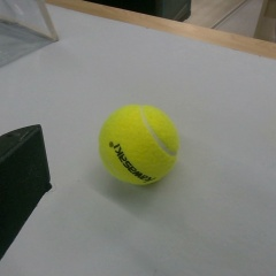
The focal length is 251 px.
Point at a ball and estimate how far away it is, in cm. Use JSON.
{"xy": [138, 143], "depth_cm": 18.0}
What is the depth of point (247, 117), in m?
0.279
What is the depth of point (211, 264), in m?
0.174
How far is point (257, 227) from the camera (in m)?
0.192
